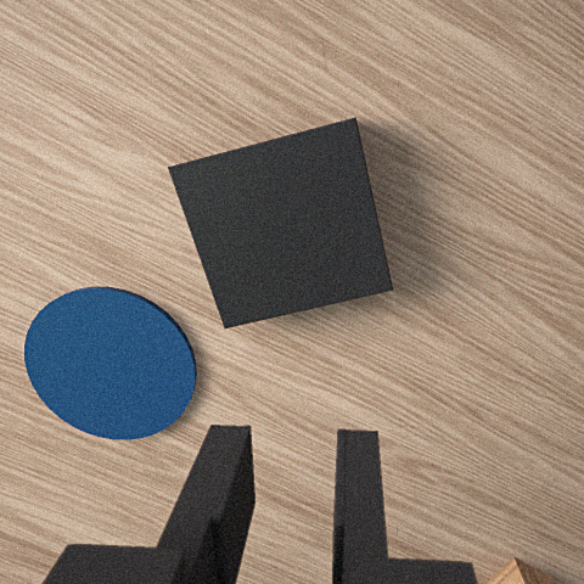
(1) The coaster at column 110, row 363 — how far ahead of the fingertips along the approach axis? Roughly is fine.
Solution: Around 13 centimetres.
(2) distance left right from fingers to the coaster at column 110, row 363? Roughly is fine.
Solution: Left by 11 centimetres.
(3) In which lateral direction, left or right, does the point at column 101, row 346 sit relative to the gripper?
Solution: Left.
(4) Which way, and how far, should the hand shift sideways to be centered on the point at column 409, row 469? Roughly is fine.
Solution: Right by 5 centimetres.
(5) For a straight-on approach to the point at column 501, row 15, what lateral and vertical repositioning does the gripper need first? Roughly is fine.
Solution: Right by 7 centimetres, then up by 11 centimetres.
